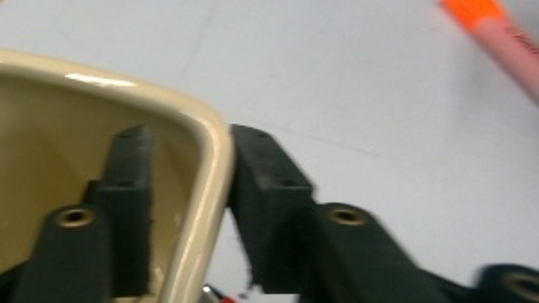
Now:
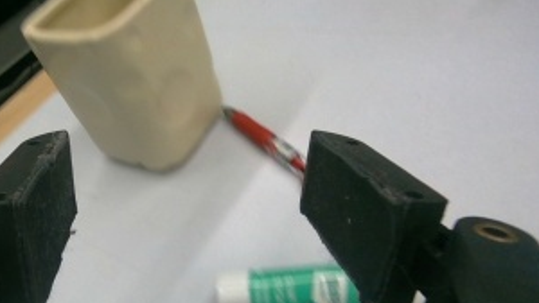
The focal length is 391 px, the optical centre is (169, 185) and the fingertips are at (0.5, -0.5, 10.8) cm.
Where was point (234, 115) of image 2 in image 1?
[218, 302]
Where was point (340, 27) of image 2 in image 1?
[309, 131]
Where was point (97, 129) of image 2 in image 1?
out of view
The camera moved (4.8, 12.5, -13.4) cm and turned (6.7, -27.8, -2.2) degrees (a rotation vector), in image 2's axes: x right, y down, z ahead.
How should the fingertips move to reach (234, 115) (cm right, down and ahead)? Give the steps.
Match in image 1: (218, 302)
Lens distortion: small
Without the rotation = (218, 302) rotated by (-6.7, 27.8, 2.2) degrees = (444, 393)
Parallax in y = 393 - 115 = 278 px
Pixels from centre = 393 - 185 = 208 px
Depth = (focal length * move down - pixels from centre * move ahead) / parallax = (391 * 12.5 - 208 * (-13.4)) / 278 = (4887.5 - (-2787.2)) / 278 = 7674.7 / 278 = 27.6 cm
Right of the camera = (x - centre x) * depth / focal length = (234 - 169) * 27.6 / 391 = 4.6 cm
Down from the camera = (y - centre y) * depth / focal length = (115 - 185) * 27.6 / 391 = -4.9 cm
From the fingertips = (right, down, depth) - fingertips = (4.6, -4.9, 27.6) - (0.5, -0.5, 10.8) = (4.1, -4.4, 16.8) cm
If I closed now, would that point be between the fingertips? no
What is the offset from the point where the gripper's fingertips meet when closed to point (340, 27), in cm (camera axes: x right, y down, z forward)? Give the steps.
Match in image 1: (309, 131)
Lens distortion: small
Without the rotation = (309, 131) rotated by (-6.7, 27.8, 2.2) degrees = (594, 178)
Parallax in x = 594 - 340 = 254 px
Pixels from centre = 594 - 169 = 425 px
Depth = (focal length * move right - pixels from centre * move ahead) / parallax = (391 * 4.8 - 425 * (-13.4)) / 254 = (1876.8 - (-5695)) / 254 = 7571.8 / 254 = 29.8 cm
Right of the camera: about 13.1 cm
Down from the camera: about -12.2 cm
From the fingertips = (right, down, depth) - fingertips = (13.1, -12.2, 29.8) - (0.5, -0.5, 10.8) = (12.6, -11.7, 19.0) cm
If I closed now, would that point be between the fingertips? no
